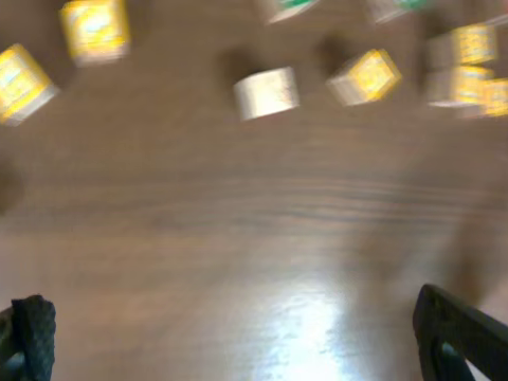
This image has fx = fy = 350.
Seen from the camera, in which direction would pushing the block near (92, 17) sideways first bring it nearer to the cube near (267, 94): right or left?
Right.
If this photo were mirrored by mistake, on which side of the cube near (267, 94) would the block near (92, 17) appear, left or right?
Right.
